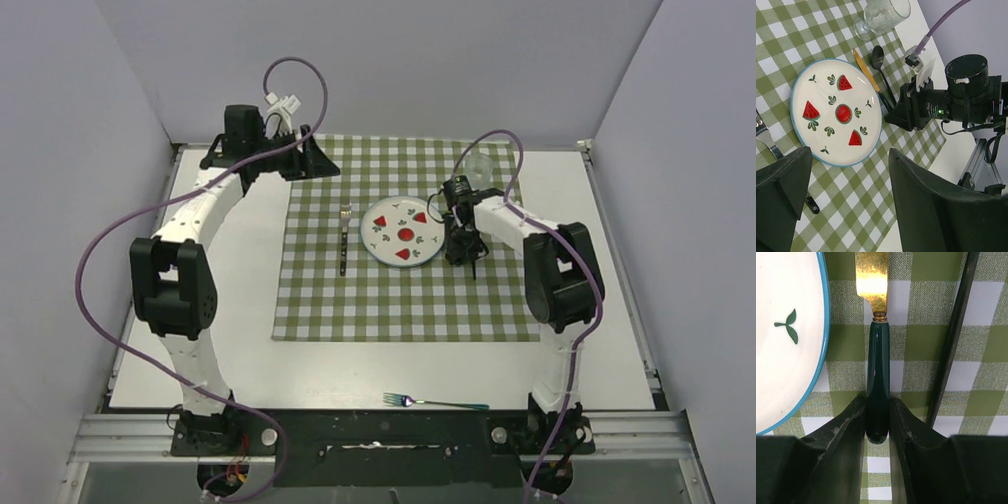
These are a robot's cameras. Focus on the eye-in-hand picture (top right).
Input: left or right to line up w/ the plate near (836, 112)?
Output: left
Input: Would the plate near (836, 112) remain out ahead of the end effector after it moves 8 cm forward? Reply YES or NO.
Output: YES
